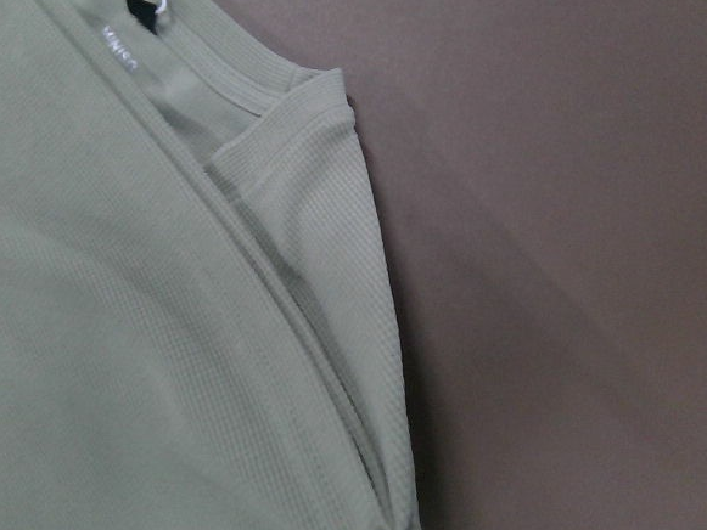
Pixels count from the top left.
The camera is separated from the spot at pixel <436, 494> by 0.21 m.
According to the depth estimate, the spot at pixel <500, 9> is 0.22 m from the camera.
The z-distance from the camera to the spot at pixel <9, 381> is 0.23 m.
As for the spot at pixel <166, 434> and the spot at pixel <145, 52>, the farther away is the spot at pixel <145, 52>.
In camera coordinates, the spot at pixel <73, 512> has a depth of 0.22 m.
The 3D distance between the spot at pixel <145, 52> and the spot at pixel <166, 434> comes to 0.16 m.
